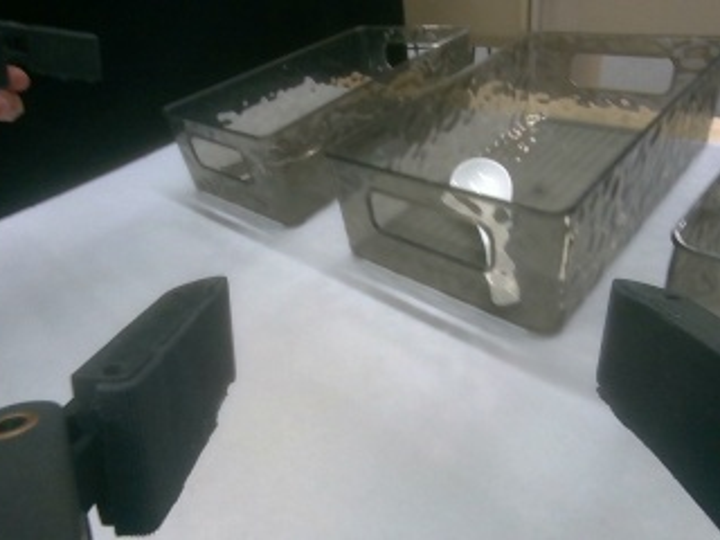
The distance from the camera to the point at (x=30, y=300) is thirty-seven centimetres.
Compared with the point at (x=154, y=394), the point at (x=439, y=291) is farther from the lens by twenty-two centimetres.
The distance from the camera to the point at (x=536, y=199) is thirty-five centimetres.
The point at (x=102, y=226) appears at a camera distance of forty-four centimetres.
